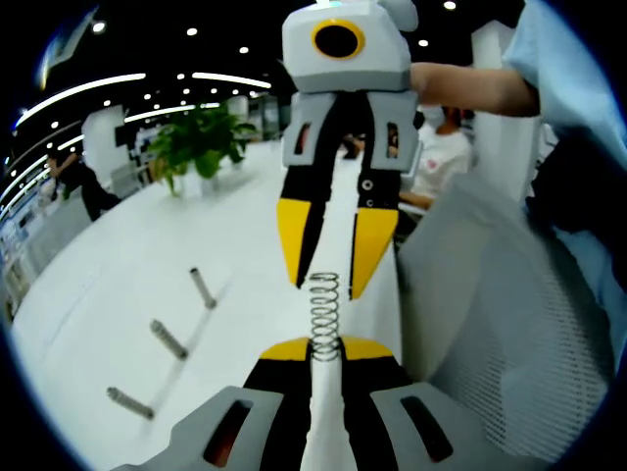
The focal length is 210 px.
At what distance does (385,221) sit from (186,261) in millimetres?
336

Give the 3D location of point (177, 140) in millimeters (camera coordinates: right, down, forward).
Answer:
(-396, -279, 435)

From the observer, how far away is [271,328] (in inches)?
8.14

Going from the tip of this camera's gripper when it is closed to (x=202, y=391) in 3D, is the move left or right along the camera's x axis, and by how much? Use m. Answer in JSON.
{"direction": "left", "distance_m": 0.115}

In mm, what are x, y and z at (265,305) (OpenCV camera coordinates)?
(-63, 77, 234)

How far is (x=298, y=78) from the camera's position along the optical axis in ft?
0.334

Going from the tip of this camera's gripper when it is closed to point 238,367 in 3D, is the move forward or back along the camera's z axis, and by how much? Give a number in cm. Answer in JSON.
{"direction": "forward", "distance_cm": 4.9}

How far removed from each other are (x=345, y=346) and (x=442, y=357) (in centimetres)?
13.7

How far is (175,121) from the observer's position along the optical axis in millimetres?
429

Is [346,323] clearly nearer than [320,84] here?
No

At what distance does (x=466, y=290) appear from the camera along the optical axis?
0.163 metres

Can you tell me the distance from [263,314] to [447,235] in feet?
0.773

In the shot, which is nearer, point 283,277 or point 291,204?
point 291,204

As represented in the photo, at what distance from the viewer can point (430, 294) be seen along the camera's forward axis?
20.6cm

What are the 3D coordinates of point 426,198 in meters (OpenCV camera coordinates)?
(0.478, -0.186, 0.826)

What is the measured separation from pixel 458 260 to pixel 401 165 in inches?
6.01

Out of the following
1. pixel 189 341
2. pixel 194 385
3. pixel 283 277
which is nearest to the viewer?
pixel 194 385

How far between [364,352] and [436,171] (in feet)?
2.997

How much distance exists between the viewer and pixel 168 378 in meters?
0.138

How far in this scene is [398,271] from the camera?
0.963ft

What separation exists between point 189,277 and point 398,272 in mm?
318

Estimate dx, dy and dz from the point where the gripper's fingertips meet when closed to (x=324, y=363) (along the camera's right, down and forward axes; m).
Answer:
(0.002, 0.057, 0.056)

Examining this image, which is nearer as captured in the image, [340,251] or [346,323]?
[346,323]

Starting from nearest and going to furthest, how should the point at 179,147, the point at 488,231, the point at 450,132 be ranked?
the point at 488,231, the point at 179,147, the point at 450,132

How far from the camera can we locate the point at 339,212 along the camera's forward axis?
0.436 m

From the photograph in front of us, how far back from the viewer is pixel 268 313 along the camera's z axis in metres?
0.224

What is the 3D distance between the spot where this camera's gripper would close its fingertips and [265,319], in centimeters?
12.3
